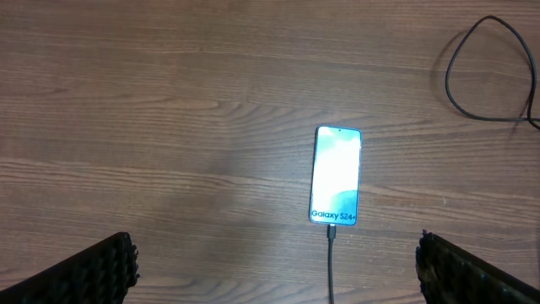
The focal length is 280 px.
The side offset from the fingertips to the phone works out to 10.5 cm to the right.
Along the camera's viewing axis, the phone is 44.5 cm out.
